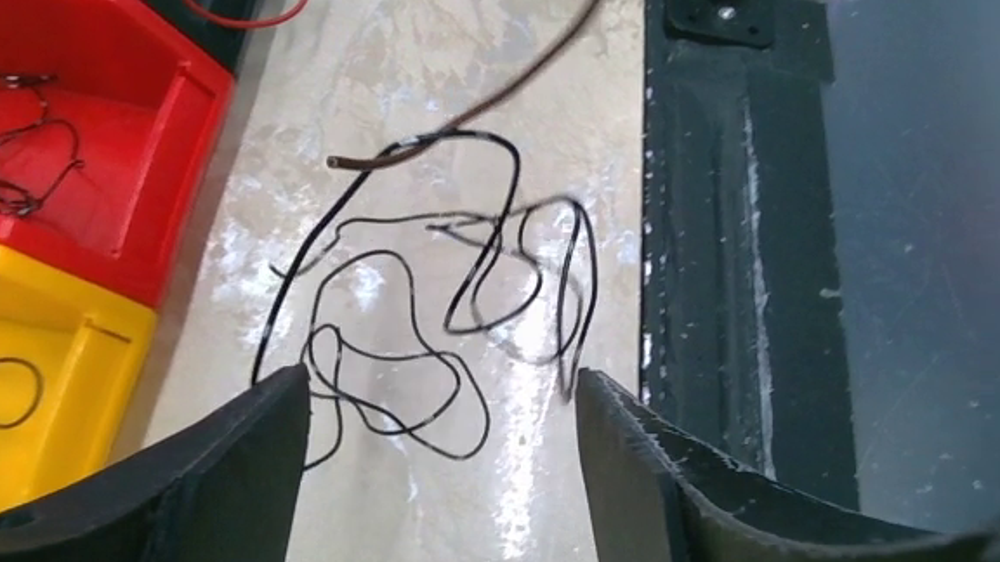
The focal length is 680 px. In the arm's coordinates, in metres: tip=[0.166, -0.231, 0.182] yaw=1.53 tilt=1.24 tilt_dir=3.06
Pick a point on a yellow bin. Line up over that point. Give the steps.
Yellow bin: pixel (18, 340)
Spot straight below the gripper: (411, 470)
Offset right in the picture ≈ -0.172 m
Offset up in the picture ≈ 0.049 m
Picture right, in the arm's axes = (cos(yaw), sin(yaw)) = (cos(1.53), sin(1.53)) = (0.041, 0.999)
Picture up, in the arm's axes = (-sin(yaw), cos(yaw)) = (-0.999, 0.041)
Move = offset right * picture right + offset up * picture up = -0.172 * (0.041, 0.999) + 0.049 * (-0.999, 0.041) = (-0.056, -0.170) m
Goal = tip + move = (0.166, -0.231) + (-0.056, -0.170) = (0.110, -0.401) m
Distance to move = sqrt((-0.056)^2 + (-0.170)^2) = 0.179 m
Lined up before the move (within 0.02 m)? 0.179 >= 0.02, so no
